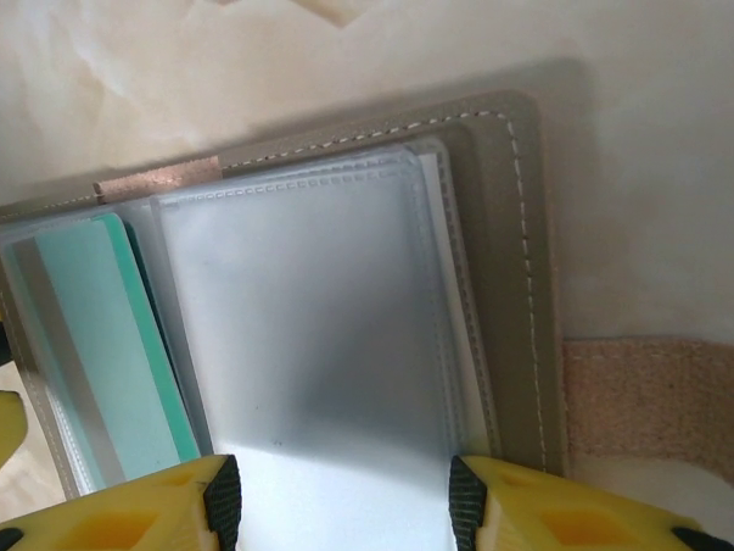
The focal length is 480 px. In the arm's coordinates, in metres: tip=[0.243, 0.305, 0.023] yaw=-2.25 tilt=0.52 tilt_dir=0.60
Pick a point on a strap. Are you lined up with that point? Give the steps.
Strap: at (645, 396)
Going straight down, the gripper lands at: (362, 461)
Offset right in the picture ≈ 0.047 m
Offset up in the picture ≈ 0.024 m
Picture right, in the arm's axes = (cos(yaw), sin(yaw)) = (cos(-2.25), sin(-2.25)) = (-0.628, -0.778)
Picture up, in the arm's axes = (-sin(yaw), cos(yaw)) = (0.778, -0.628)
Move = offset right · picture right + offset up · picture up = 0.047 · (-0.628, -0.778) + 0.024 · (0.778, -0.628) = (-0.011, -0.052) m
New position = tip + move = (0.243, 0.305) + (-0.011, -0.052) = (0.232, 0.253) m
Length of the move = √((-0.011)² + (-0.052)²) = 0.053 m
Lined up (within 0.02 m)? 0.053 ≥ 0.02, so no
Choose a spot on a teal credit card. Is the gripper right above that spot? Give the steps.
Teal credit card: at (74, 274)
Going straight down, the gripper lands at: (362, 461)
Offset right in the picture ≈ -0.081 m
Offset up in the picture ≈ 0.030 m
Picture right, in the arm's axes = (cos(yaw), sin(yaw)) = (cos(-2.25), sin(-2.25)) = (-0.628, -0.778)
Picture up, in the arm's axes = (-sin(yaw), cos(yaw)) = (0.778, -0.628)
Move = offset right · picture right + offset up · picture up = -0.081 · (-0.628, -0.778) + 0.030 · (0.778, -0.628) = (0.074, 0.044) m
New position = tip + move = (0.243, 0.305) + (0.074, 0.044) = (0.317, 0.349) m
Length of the move = √(0.074² + 0.044²) = 0.086 m
Lined up (within 0.02 m)? 0.086 ≥ 0.02, so no
